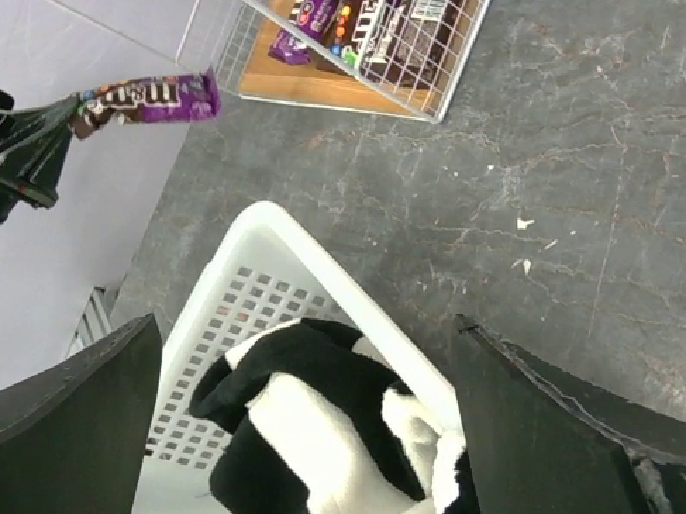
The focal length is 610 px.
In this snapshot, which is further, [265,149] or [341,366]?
[265,149]

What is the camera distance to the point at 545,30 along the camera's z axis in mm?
369

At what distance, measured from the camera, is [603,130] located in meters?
0.33

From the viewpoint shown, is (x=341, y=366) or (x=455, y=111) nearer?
(x=341, y=366)

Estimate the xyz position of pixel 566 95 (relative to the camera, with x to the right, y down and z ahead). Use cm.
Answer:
(12.5, -9.1, 34.7)

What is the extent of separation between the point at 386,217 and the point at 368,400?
17.6cm

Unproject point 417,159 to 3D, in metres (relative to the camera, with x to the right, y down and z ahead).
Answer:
(0.051, -0.067, 0.423)

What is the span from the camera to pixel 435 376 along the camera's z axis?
23.5 centimetres

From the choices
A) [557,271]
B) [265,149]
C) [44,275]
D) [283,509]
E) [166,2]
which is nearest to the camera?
[283,509]

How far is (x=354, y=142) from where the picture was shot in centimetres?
48.2

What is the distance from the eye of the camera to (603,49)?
33.6 cm

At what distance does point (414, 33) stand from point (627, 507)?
38.0cm

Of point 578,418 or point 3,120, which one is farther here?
point 3,120

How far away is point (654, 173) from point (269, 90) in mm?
377

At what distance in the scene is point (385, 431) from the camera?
28.4 centimetres

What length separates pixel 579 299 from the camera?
312mm

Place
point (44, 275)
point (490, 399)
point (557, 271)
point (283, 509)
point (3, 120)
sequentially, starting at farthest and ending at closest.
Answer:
point (44, 275), point (3, 120), point (557, 271), point (283, 509), point (490, 399)

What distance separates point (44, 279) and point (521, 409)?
2.714 feet

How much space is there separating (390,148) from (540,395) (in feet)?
1.21

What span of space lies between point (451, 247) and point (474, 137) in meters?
0.07

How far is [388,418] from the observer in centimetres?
26.9

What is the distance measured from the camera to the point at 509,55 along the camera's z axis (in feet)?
1.27

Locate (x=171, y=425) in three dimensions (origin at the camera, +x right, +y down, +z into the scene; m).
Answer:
(-0.121, 0.118, 0.419)
